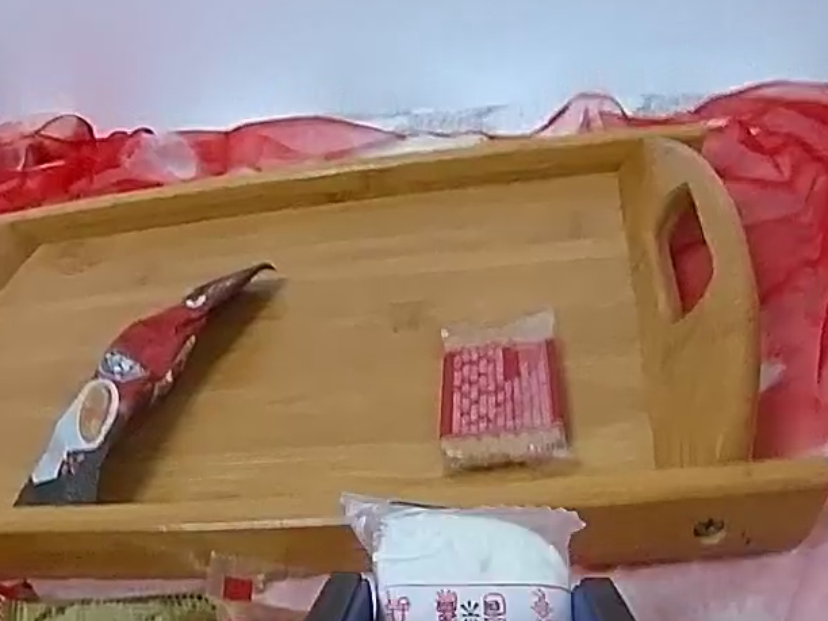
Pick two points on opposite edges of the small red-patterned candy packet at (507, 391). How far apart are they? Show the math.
True size: about 3.8 cm
Edge pixels: (440, 398), (562, 386)
Apparent size = sqrt((562 - 440)^2 + (398 - 386)^2) = 123 px
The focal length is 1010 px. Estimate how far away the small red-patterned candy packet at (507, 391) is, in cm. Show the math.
Distance = focal length * true size / apparent size = 1010 * 3.8 / 123 = 31.2 cm
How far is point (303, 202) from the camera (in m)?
0.484
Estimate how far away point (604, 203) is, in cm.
43.9
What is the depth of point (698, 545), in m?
0.251
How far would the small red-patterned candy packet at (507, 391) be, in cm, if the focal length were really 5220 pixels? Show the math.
Distance = focal length * true size / apparent size = 5220 * 3.8 / 123 = 161.3 cm
